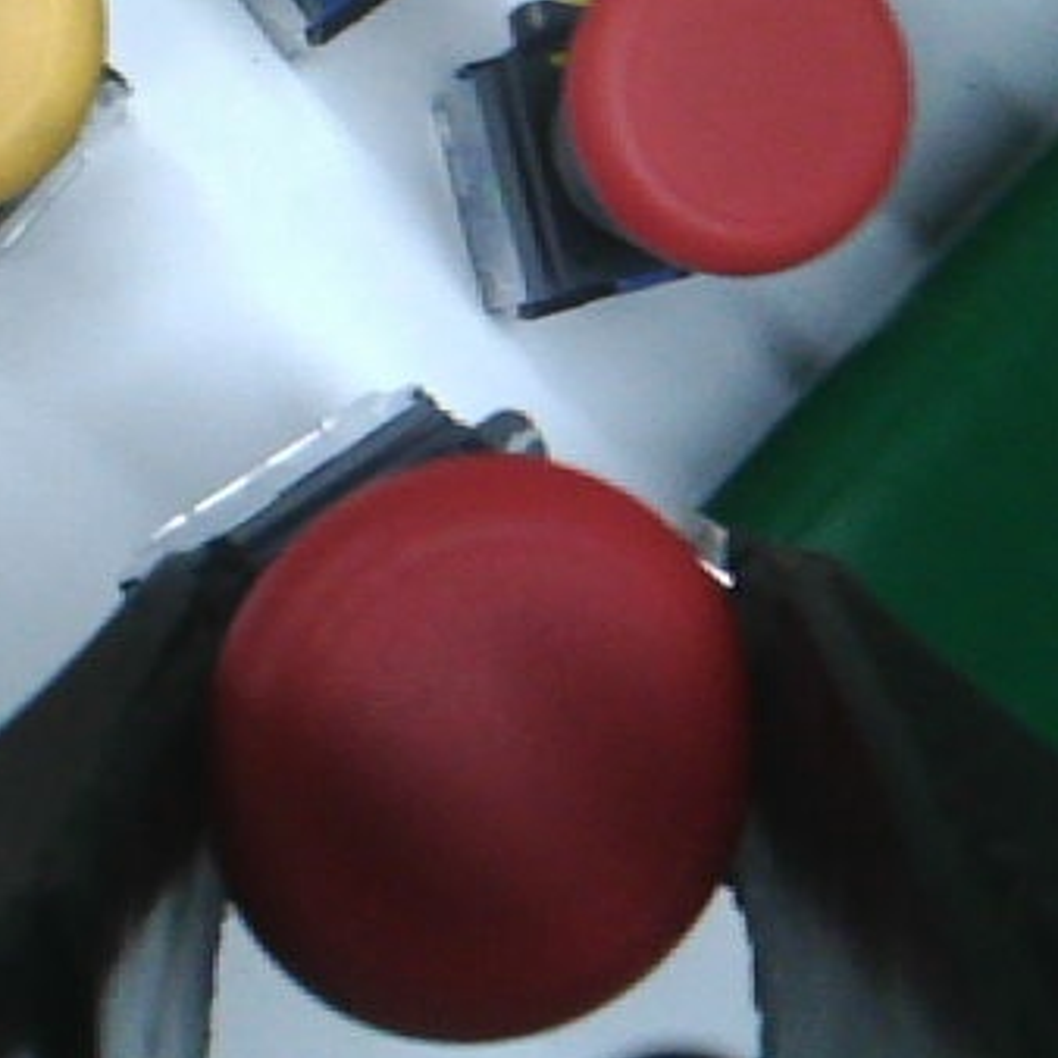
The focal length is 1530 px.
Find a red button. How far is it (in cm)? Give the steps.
Position in the image: (480, 699)
Opposite edges: (480, 458), (480, 1037)
Size in pixels = 1037 - 458 = 579 px
True size ≈ 3.9 cm
Depth = focal length × true size / size in pixels = 1530 × 3.9 / 579 = 10.3 cm
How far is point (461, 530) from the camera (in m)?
0.109
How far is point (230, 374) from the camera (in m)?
0.223
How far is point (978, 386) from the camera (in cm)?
17.6
